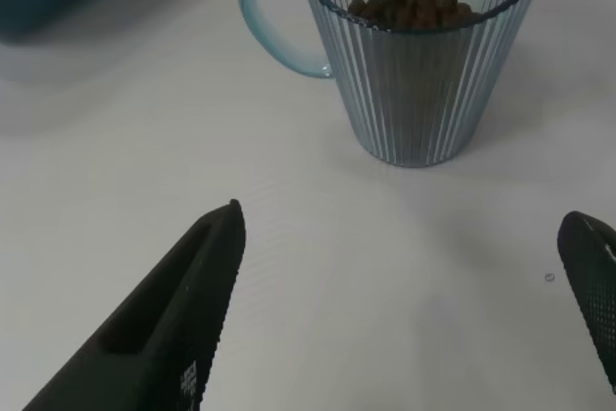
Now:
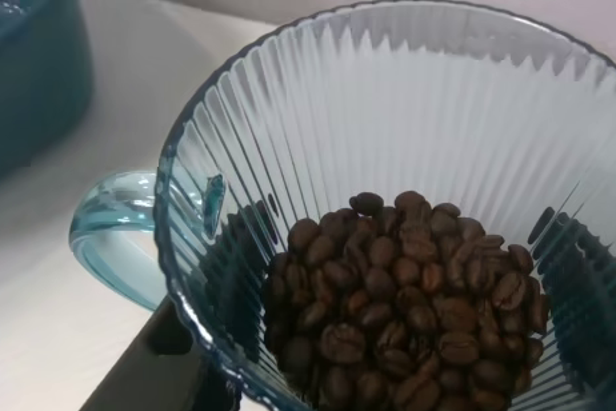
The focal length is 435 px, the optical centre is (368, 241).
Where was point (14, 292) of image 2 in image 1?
[122, 70]
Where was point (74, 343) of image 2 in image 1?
[171, 102]
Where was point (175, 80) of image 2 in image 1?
out of view
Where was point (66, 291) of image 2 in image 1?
[160, 67]
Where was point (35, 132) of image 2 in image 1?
out of view
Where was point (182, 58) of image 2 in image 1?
out of view
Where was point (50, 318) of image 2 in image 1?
[151, 86]
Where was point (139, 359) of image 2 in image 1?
on the gripper
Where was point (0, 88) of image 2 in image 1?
out of view
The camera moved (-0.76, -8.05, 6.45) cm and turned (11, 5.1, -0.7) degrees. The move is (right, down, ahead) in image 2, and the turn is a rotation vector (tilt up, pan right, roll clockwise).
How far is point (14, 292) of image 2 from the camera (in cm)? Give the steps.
Same point in image 1: (122, 70)
Lens distortion: too large to triangulate
Estimated depth ≈ 20.2 cm
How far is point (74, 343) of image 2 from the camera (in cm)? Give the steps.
Same point in image 1: (171, 102)
Lens distortion: small
Corrected for the turn = (171, 102) rotated by (-11, -5.1, 0.7) degrees = (133, 183)
Shift in y = 183 - 343 = -160 px
Pixels from centre = 183 - 241 = -58 px
Depth = (focal length × move down - pixels from centre × move ahead) / shift = (435 × (-8.05) - (-58) × 6.45) / (-160) = (-3501.75 - (-374.1)) / (-160) = -3127.65 / (-160) = 19.5 cm
